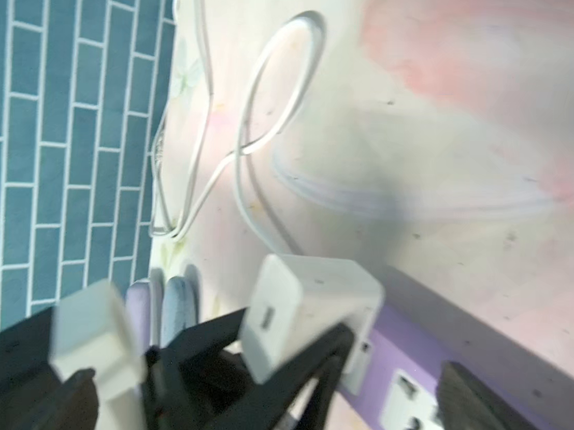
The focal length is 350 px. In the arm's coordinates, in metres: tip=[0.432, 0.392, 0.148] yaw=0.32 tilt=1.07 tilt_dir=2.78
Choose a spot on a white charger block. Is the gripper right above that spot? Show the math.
White charger block: at (311, 293)
Spot straight below the gripper: (488, 313)
Error right in the image ~ -0.027 m
Error up in the image ~ 0.013 m
Image right, in the arm's axes = (cos(yaw), sin(yaw)) = (cos(0.32), sin(0.32)) = (0.949, 0.315)
Image up, in the arm's axes = (-sin(yaw), cos(yaw)) = (-0.315, 0.949)
Move = error right * image right + error up * image up = -0.027 * (0.949, 0.315) + 0.013 * (-0.315, 0.949) = (-0.030, 0.004) m
New position = tip + move = (0.432, 0.392) + (-0.030, 0.004) = (0.402, 0.396) m
Length of the move = sqrt((-0.030)**2 + 0.004**2) = 0.030 m
Lined up (within 0.02 m)? 0.030 >= 0.02, so no
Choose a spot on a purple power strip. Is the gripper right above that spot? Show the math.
Purple power strip: at (407, 349)
Spot straight below the gripper: (488, 313)
Error right in the image ~ -0.027 m
Error up in the image ~ -0.017 m
Image right, in the arm's axes = (cos(yaw), sin(yaw)) = (cos(0.32), sin(0.32)) = (0.949, 0.315)
Image up, in the arm's axes = (-sin(yaw), cos(yaw)) = (-0.315, 0.949)
Move = error right * image right + error up * image up = -0.027 * (0.949, 0.315) + (-0.017) * (-0.315, 0.949) = (-0.020, -0.025) m
New position = tip + move = (0.432, 0.392) + (-0.020, -0.025) = (0.412, 0.367) m
Length of the move = sqrt((-0.020)**2 + (-0.025)**2) = 0.032 m
Lined up (within 0.02 m)? 0.032 >= 0.02, so no
